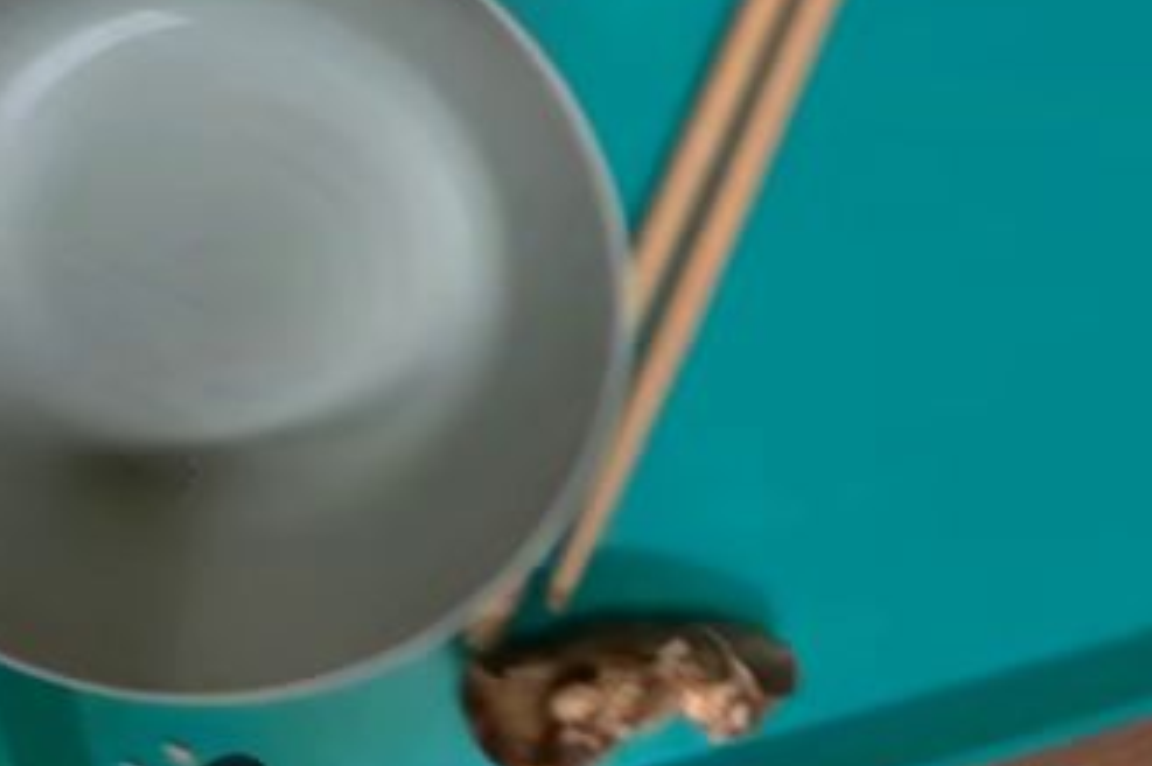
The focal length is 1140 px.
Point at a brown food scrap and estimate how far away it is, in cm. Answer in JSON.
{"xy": [576, 690], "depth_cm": 22.3}
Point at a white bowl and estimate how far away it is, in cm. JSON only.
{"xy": [173, 344], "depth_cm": 20.3}
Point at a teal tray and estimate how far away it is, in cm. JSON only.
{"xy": [989, 466], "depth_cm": 26.4}
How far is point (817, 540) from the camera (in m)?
0.256
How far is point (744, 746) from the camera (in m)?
0.265
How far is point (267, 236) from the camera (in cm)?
20.2
